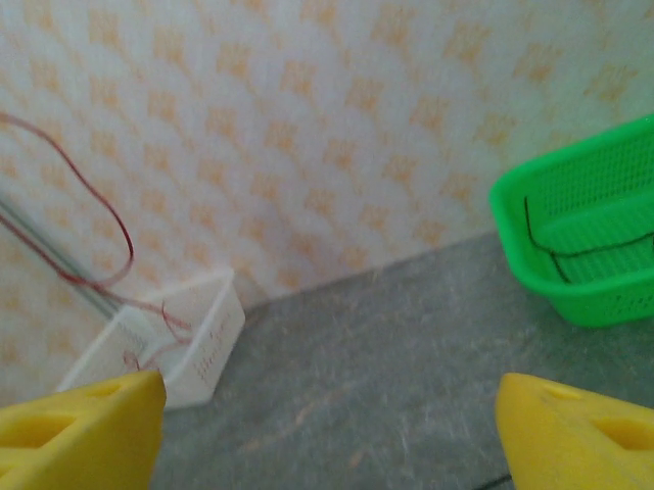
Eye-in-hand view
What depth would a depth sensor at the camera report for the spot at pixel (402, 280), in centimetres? Roughly 65.8 cm
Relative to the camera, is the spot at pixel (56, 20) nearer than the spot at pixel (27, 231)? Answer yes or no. Yes
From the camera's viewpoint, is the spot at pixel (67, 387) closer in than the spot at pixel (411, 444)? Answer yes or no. No
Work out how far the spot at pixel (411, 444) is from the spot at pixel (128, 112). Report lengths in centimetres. Roughly 62.0 cm
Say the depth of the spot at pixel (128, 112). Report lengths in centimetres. Roughly 62.6 cm
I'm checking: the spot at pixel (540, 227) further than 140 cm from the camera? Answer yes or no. No
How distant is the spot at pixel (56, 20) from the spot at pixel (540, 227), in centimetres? Roughly 74.9 cm
